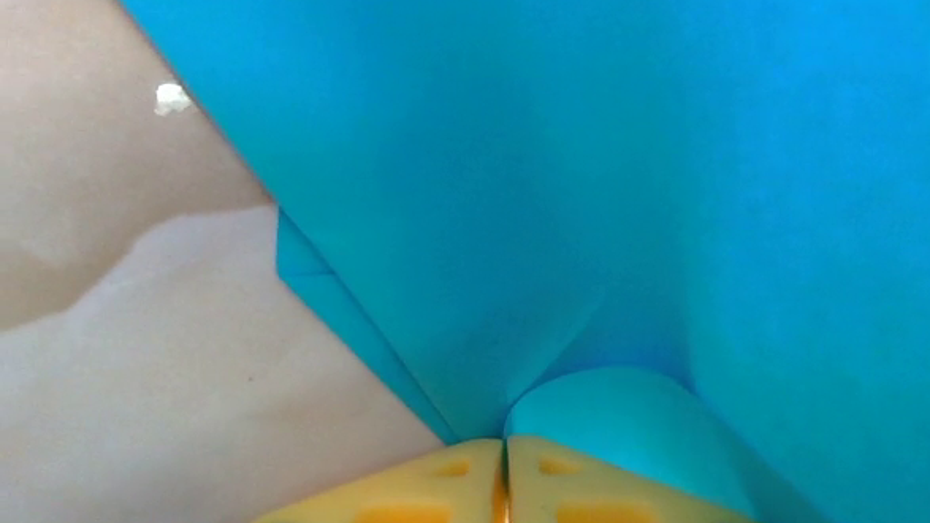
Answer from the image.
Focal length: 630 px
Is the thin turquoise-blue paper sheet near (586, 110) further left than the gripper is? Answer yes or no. No.
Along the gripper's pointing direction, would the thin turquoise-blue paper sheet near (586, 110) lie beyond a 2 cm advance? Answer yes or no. No.
